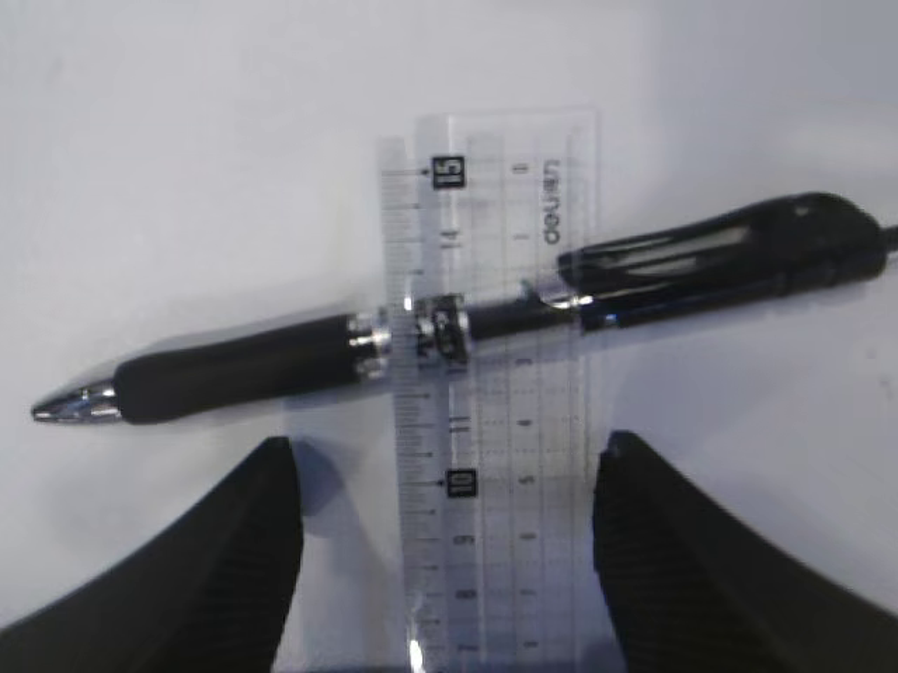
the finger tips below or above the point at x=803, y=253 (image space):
below
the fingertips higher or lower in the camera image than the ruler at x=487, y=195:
lower
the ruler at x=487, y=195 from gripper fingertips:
4.6 cm
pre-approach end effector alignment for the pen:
5.3 cm to the right, then 3.8 cm up
